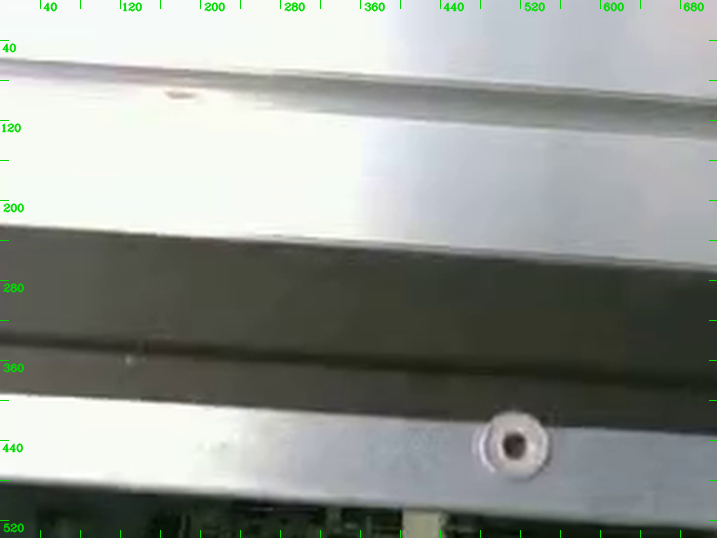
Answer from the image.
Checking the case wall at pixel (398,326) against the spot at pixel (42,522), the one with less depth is the case wall at pixel (398,326).
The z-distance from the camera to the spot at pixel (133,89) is 270mm.
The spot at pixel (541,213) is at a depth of 259mm.
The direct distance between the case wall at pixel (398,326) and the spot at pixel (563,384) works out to 13mm.
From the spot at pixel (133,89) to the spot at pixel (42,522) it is 151mm.
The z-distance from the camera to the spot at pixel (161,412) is 81mm.
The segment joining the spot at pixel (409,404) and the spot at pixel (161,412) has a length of 18mm.
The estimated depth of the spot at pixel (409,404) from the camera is 79mm.
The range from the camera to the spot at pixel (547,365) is 78mm.
